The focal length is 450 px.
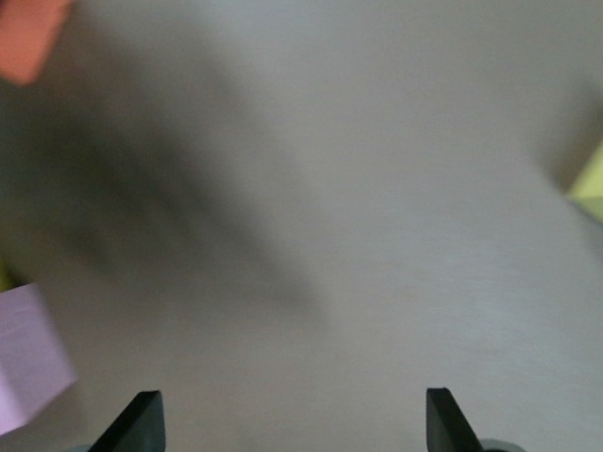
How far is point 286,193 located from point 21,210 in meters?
0.15

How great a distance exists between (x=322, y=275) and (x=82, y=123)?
0.16 metres

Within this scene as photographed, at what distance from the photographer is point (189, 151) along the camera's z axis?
0.26m

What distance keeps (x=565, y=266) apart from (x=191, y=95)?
248 mm

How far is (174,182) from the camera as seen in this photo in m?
0.26

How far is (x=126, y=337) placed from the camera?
0.27 metres

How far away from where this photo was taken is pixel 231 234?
10.43 inches

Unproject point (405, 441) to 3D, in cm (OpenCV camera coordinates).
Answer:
(6.5, 13.4, 27.1)

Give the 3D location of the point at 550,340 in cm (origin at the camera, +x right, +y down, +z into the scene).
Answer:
(15.6, 7.2, 26.8)

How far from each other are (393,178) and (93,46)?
0.618ft

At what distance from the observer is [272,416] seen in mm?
270

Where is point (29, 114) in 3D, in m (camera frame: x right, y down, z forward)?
(-0.156, -0.064, 0.263)

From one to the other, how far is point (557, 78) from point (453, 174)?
0.283ft

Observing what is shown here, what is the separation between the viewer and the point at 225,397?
270 millimetres

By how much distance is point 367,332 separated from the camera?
26.8 centimetres

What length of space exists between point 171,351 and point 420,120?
7.95 inches

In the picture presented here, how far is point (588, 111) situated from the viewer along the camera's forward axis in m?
0.26

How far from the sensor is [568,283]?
0.27 metres
